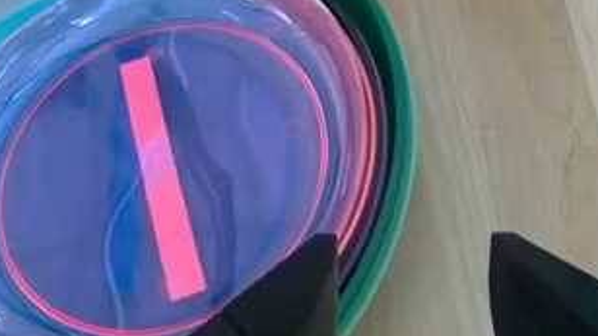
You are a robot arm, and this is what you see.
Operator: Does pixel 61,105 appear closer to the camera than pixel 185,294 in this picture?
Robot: No.
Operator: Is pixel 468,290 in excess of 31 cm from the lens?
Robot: No.
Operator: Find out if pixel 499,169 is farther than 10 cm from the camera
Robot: Yes.
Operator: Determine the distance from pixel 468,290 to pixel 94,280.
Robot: About 13.1 cm.
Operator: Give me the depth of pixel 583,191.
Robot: About 22.9 cm.
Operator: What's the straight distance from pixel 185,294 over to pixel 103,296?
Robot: About 3.0 cm.
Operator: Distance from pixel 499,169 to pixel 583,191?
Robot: About 3.2 cm.
